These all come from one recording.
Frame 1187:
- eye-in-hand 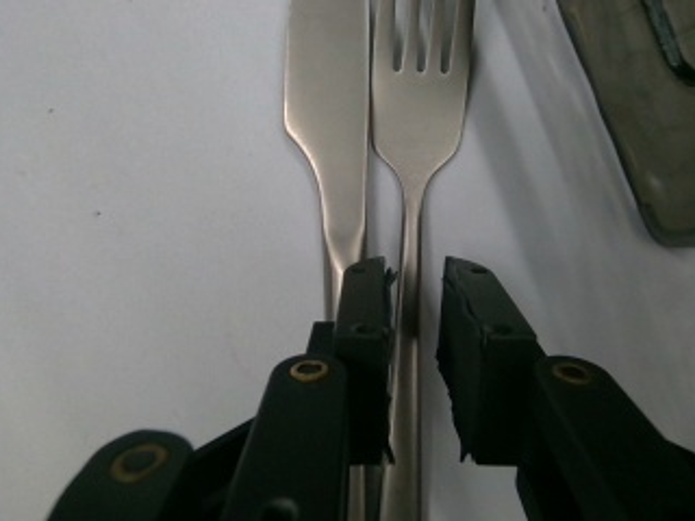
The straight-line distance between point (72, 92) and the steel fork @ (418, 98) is 8.6 centimetres.
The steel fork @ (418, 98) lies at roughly 11.4 centimetres from the camera.
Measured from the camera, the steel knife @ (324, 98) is 11.4 centimetres away.
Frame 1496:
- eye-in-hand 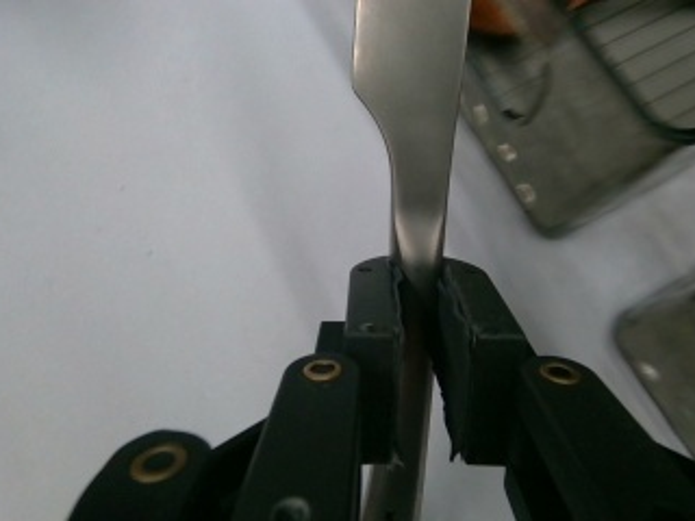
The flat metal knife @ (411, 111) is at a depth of 9.1 centimetres.
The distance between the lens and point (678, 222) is 16.9 centimetres.
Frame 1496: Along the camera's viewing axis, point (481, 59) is 15.1 centimetres out.
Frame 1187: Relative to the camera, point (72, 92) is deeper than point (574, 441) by 6.6 centimetres.
